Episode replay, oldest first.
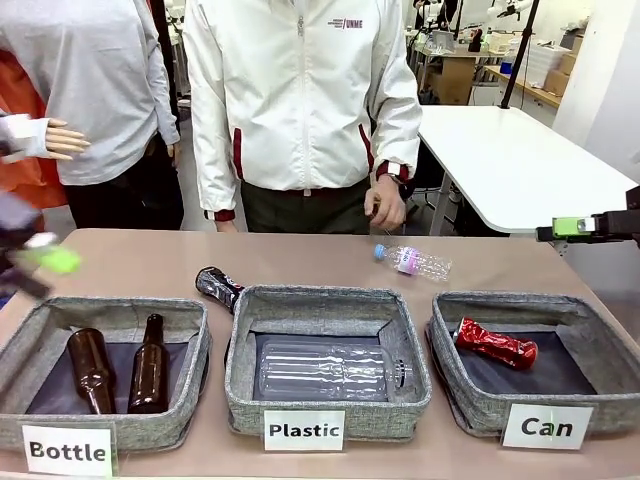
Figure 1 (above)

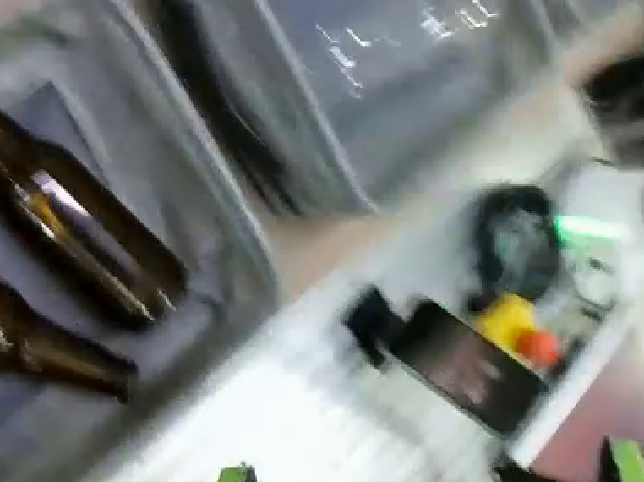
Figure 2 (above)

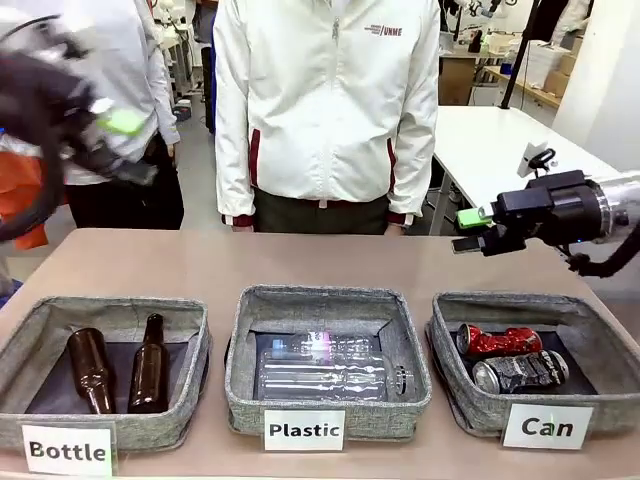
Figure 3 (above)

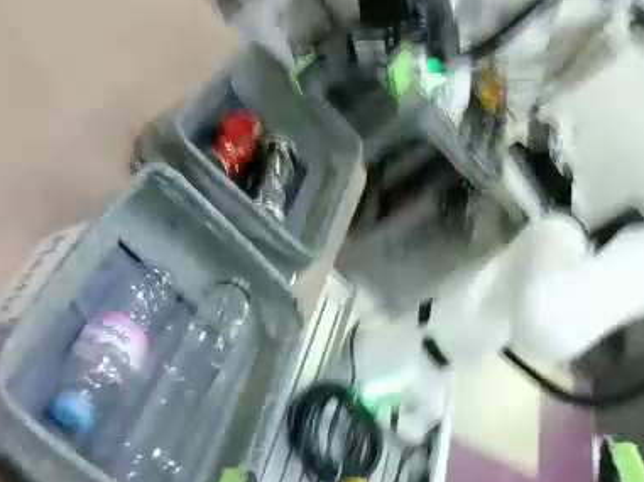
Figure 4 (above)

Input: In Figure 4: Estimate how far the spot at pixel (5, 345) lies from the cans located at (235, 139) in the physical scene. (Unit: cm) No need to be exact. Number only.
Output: 42
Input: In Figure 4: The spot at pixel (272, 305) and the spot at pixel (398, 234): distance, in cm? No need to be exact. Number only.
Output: 162
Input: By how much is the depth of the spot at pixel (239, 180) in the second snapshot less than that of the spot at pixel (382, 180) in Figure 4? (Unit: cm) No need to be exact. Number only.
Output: 206
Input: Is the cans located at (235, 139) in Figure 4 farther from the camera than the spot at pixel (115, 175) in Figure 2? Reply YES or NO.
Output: YES
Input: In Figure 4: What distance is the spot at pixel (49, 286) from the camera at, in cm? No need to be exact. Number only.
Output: 39
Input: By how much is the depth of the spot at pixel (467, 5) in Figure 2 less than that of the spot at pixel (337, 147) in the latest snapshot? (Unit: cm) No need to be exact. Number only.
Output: 34
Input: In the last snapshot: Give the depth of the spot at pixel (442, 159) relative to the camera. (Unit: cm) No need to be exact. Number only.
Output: 219
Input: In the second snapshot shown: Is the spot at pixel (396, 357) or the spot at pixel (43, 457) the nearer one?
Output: spot at pixel (43, 457)
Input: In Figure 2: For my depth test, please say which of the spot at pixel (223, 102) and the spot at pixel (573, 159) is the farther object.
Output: spot at pixel (573, 159)
